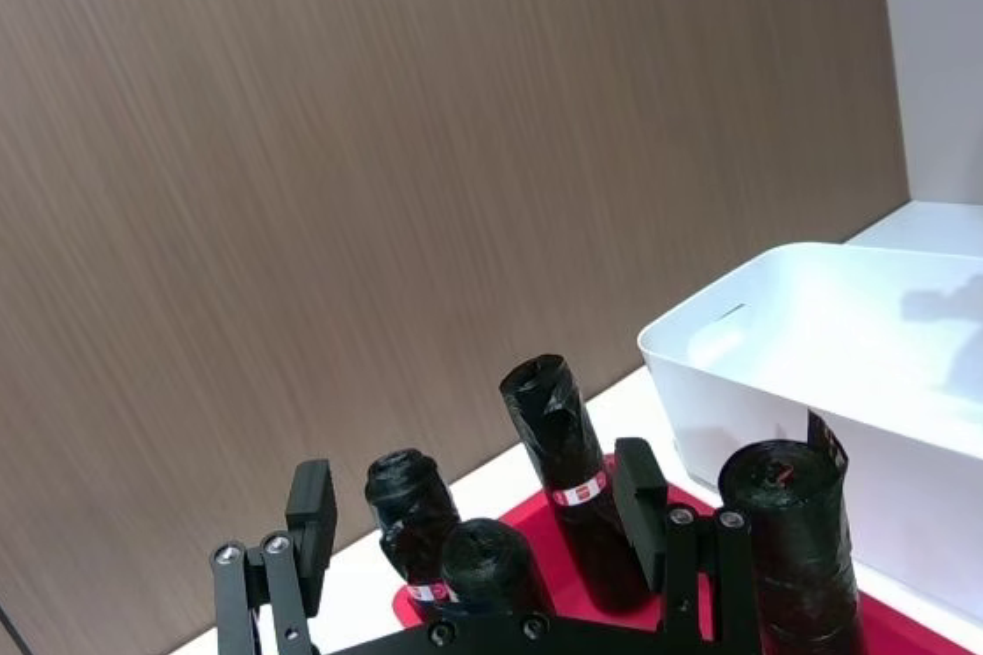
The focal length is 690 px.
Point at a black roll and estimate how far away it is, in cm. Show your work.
Position in the image: (490, 571)
Edge pixels: (443, 566), (536, 566)
Apparent size = 536 − 443 = 93 px
Physical size ≈ 3.8 cm
Distance = focal length × physical size / apparent size = 690 × 3.8 / 93 = 28.2 cm
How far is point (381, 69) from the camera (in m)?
0.540
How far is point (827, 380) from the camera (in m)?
0.567
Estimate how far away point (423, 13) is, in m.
0.549
